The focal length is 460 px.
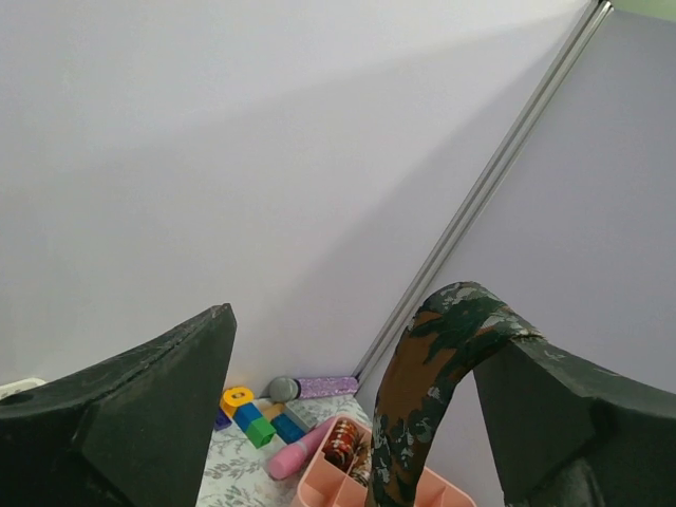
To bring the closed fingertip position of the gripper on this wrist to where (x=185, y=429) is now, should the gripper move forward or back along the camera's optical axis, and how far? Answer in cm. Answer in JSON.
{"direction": "back", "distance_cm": 4.0}

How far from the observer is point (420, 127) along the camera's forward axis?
2.445 ft

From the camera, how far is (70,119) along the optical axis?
470mm

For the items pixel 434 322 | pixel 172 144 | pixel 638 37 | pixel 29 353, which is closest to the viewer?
pixel 434 322

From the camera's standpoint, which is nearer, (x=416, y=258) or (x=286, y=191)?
(x=286, y=191)

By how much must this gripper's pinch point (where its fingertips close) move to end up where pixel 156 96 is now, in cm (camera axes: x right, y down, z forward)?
(-20.1, -19.2, 35.4)

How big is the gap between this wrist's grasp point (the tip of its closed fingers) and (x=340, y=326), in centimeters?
80.9

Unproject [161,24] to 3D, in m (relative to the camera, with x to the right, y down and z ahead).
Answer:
(-0.180, -0.233, 0.468)

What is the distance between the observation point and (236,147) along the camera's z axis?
0.590 m

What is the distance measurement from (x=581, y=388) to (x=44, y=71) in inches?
20.41

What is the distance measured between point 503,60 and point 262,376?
2.383 feet

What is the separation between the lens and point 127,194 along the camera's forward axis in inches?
21.50

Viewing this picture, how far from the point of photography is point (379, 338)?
1.045 meters

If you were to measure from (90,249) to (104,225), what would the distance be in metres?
0.037

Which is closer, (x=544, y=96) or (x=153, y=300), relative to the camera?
(x=153, y=300)

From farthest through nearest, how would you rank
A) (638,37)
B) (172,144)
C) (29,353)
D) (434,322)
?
(638,37) > (29,353) > (172,144) > (434,322)

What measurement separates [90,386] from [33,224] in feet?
1.700

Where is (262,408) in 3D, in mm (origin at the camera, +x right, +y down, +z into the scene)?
(-148, 305, 894)

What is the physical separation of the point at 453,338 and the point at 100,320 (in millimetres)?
616

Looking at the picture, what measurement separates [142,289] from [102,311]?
5.6cm

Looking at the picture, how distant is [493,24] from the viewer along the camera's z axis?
2.302 ft

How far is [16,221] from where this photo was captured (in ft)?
1.628

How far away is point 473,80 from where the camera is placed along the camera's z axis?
750 mm

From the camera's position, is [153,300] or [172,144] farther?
[153,300]

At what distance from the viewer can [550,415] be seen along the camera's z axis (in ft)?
0.274

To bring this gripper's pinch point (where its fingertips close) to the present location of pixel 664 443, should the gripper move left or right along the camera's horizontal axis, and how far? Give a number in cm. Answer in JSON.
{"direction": "right", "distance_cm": 3.6}

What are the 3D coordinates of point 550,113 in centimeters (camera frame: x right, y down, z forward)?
(40.1, -26.3, 83.9)
